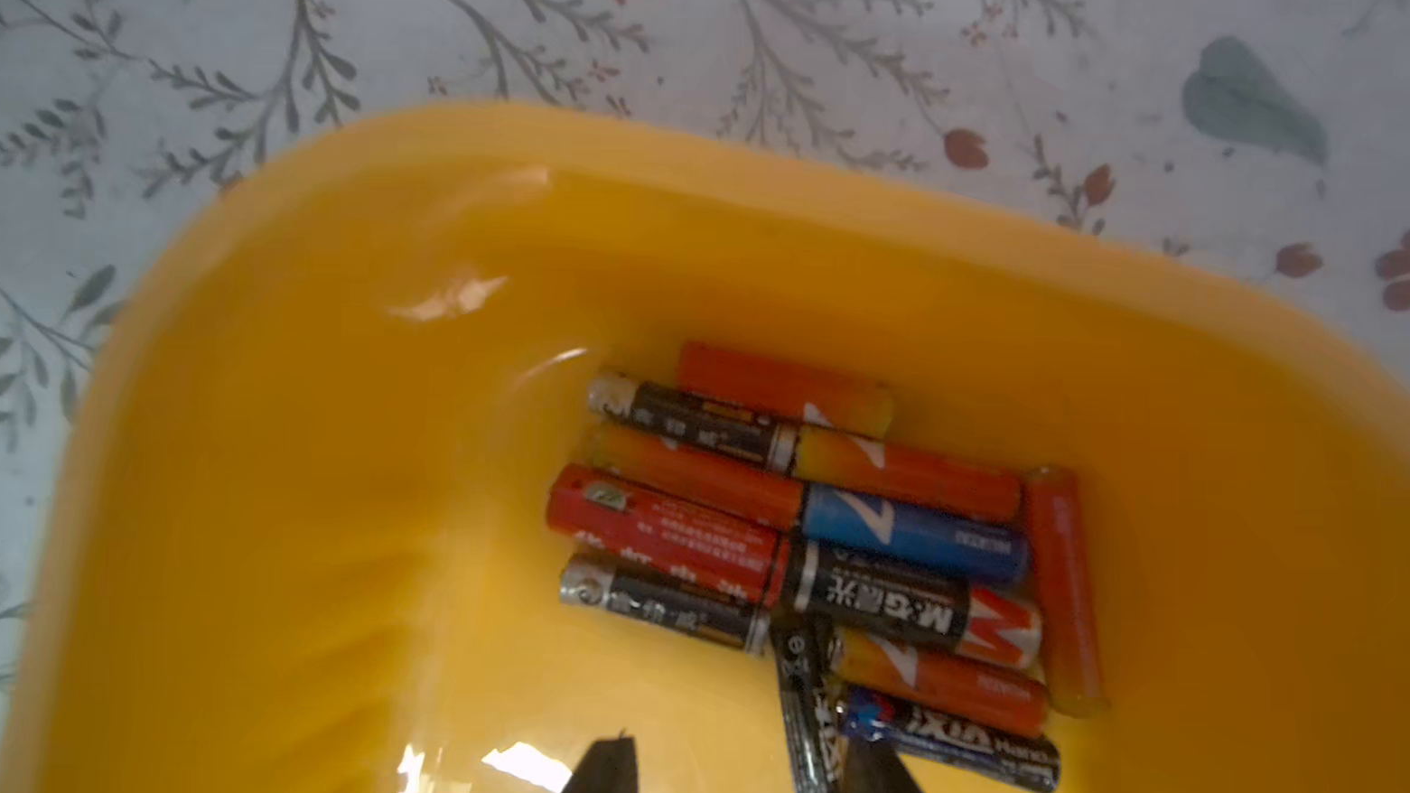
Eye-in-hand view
object length the red battery at [687, 540]:
46 millimetres
camera range to the blue battery at [965, 547]:
119 millimetres
point-to-point distance the blue battery at [965, 547]–the red battery at [687, 540]:
54 millimetres
